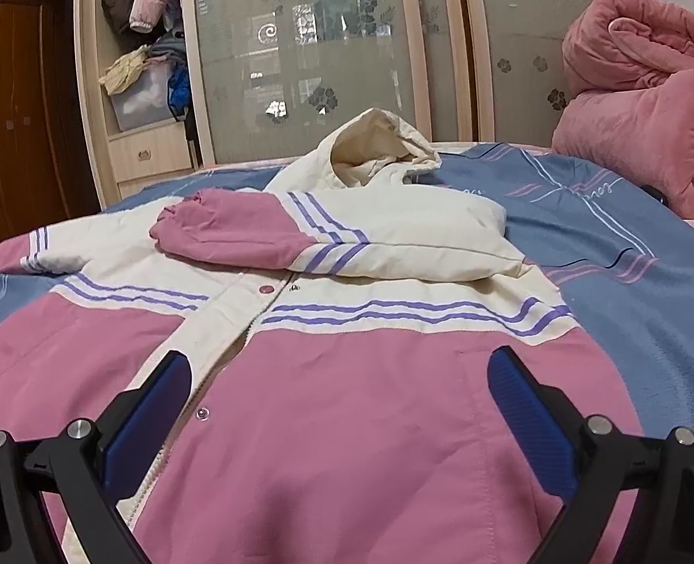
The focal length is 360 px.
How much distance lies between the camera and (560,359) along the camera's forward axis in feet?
0.624

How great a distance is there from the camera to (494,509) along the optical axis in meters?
0.128

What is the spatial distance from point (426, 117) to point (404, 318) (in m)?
1.015

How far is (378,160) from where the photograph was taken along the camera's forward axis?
2.235 feet

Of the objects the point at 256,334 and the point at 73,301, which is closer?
the point at 256,334

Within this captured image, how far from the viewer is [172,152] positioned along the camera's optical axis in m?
1.249

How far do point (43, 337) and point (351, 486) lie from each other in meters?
0.314

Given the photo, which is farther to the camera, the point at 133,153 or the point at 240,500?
the point at 133,153

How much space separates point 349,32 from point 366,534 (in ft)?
4.048

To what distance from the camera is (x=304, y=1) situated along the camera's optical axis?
2.961 ft

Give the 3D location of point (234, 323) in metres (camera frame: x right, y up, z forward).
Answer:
(-0.091, -0.035, 0.281)

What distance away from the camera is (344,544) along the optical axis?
12.8cm

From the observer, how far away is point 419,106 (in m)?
1.052

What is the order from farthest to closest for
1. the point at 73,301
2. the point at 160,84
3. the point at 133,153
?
the point at 133,153 → the point at 160,84 → the point at 73,301

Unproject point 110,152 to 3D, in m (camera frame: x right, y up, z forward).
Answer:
(-1.063, 0.557, 1.262)

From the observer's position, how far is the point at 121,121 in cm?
121.9

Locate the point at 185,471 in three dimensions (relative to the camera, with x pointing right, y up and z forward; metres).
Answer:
(-0.086, -0.104, 0.159)

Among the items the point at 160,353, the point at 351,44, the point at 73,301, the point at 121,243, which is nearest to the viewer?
the point at 160,353

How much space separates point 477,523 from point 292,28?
1.280 meters

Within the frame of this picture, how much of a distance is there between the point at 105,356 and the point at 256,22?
46.65 inches

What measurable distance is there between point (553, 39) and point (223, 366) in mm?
1358

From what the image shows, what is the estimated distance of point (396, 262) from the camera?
1.019 feet

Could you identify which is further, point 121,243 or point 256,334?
point 121,243
